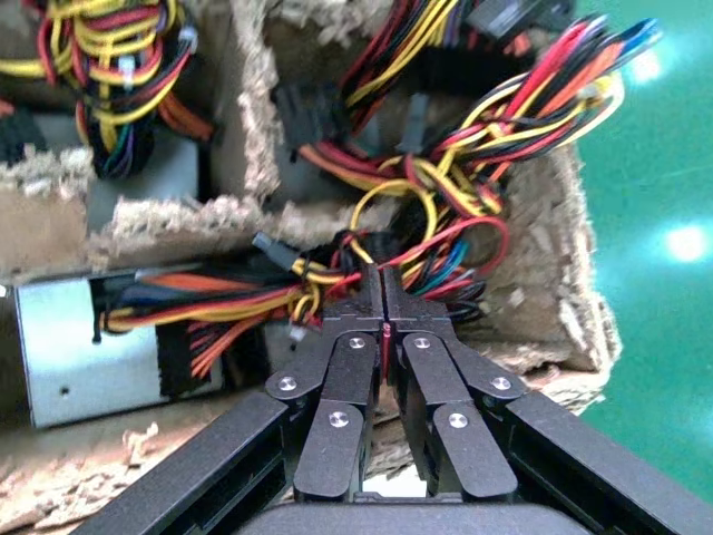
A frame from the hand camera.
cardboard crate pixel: (552, 266)
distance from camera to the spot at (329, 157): 7.0 inches
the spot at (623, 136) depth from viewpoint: 70.1 inches
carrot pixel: Not found
